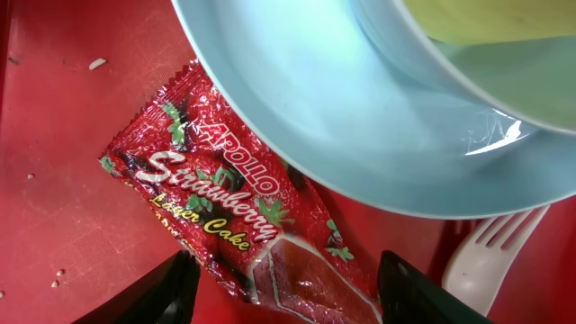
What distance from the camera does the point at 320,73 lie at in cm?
10.2

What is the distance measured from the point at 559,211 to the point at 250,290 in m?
0.131

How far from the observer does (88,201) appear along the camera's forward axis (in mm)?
110

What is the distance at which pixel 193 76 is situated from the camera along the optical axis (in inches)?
3.79

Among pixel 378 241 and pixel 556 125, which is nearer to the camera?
pixel 556 125

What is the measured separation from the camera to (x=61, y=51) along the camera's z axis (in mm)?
99

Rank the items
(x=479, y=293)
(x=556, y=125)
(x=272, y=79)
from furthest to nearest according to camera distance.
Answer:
(x=479, y=293) > (x=272, y=79) > (x=556, y=125)

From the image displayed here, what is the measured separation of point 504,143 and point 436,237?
4.4 centimetres

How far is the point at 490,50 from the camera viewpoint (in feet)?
0.328

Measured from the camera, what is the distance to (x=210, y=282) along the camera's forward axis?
0.386 ft

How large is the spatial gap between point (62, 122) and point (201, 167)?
5.3 centimetres

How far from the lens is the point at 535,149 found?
105mm

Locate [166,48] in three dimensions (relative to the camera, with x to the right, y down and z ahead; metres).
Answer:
(-0.043, -0.040, 0.101)

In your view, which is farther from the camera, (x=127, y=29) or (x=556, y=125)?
(x=127, y=29)

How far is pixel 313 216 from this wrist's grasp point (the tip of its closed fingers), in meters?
0.020

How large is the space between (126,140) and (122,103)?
14mm

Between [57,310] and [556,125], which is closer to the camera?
[556,125]

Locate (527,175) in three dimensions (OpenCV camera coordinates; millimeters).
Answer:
(84, 5, 102)

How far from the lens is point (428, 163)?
0.107 m

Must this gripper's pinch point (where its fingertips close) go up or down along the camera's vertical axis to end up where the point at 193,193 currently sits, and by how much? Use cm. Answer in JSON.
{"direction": "up", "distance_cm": 2.3}

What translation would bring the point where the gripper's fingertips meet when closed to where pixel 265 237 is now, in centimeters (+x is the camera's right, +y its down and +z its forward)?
(-0.8, -0.6, 1.4)

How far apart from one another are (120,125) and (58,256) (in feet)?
0.191

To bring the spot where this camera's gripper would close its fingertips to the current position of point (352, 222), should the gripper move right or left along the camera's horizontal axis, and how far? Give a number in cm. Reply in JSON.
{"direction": "right", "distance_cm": 2.6}

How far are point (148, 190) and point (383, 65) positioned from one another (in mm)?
94

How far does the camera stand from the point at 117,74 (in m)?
0.102

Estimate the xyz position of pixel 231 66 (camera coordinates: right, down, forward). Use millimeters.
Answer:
(-18, -30, 91)

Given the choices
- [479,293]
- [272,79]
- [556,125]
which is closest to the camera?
[556,125]
